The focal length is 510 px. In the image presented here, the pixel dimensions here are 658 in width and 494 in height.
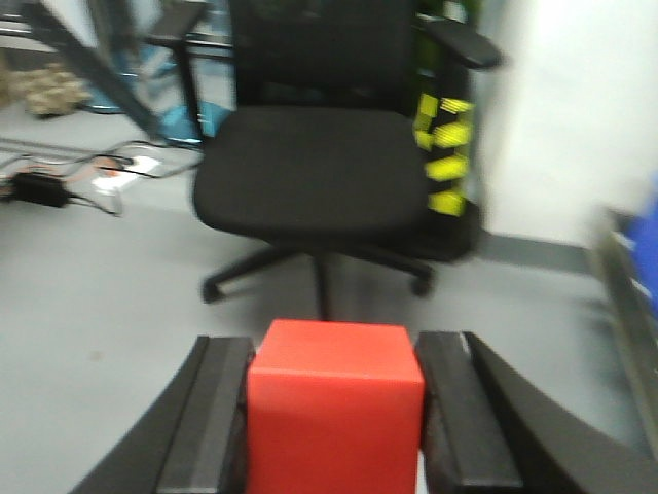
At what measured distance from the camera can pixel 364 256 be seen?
4.487 feet

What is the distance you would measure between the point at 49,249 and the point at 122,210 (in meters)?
0.246

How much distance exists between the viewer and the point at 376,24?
3.843 feet

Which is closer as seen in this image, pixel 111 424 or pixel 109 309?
pixel 111 424

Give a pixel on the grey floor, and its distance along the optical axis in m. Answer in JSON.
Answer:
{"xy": [93, 320], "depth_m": 1.321}

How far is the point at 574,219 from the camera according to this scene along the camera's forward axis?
4.442 feet

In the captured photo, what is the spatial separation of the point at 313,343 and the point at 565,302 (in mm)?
1451

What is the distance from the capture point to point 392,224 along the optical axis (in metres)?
0.958

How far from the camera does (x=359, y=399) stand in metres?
0.095

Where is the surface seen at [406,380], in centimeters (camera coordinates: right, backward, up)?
(1.4, -9.4, -2.8)

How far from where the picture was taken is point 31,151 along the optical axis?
1916mm

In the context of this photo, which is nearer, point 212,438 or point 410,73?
point 212,438

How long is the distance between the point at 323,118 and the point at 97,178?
0.928 meters

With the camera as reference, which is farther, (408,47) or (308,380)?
(408,47)

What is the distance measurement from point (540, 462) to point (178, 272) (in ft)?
4.801

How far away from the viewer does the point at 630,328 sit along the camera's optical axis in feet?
3.077

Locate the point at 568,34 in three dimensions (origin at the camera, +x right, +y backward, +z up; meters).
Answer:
(0.507, -1.086, 0.413)

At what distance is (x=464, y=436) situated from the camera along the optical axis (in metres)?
0.082

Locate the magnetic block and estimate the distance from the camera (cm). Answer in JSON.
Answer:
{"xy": [333, 422], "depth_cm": 9.5}

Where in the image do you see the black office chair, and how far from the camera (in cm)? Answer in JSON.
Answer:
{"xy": [320, 175], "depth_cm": 104.5}
